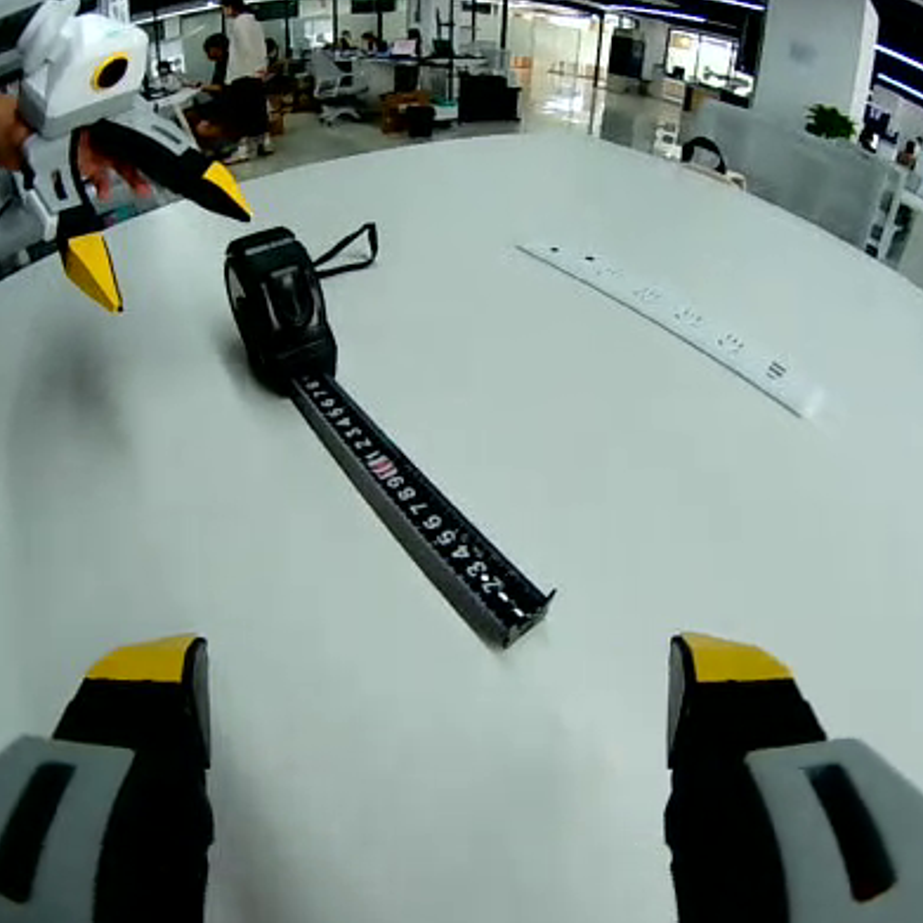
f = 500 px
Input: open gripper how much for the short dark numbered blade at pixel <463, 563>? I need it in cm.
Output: 3
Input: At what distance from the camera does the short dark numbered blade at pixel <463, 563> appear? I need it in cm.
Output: 20
